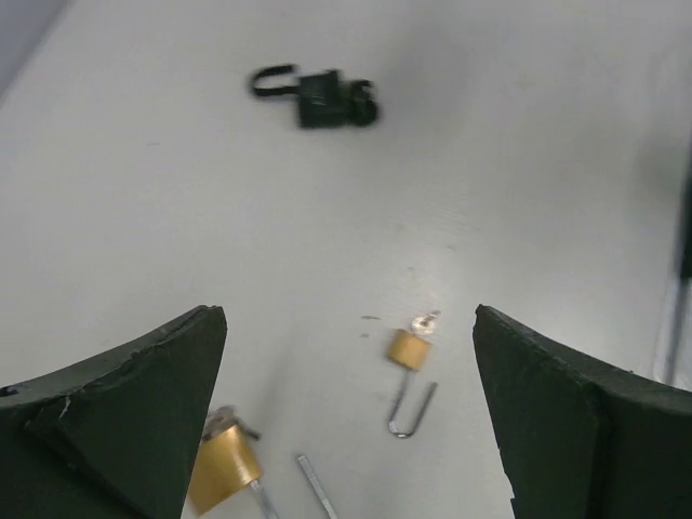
Between the brass padlock seen at column 227, row 467 and the black padlock seen at column 330, row 103, my fingertips are closest to the brass padlock.
